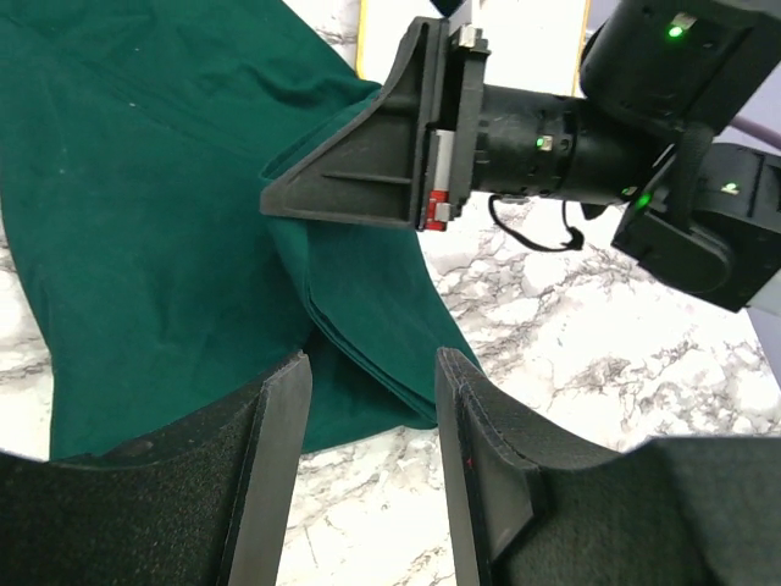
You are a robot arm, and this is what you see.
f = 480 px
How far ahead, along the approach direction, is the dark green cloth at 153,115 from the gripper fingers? 29.5 cm.
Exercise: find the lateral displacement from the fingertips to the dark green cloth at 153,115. 19.4 cm left.
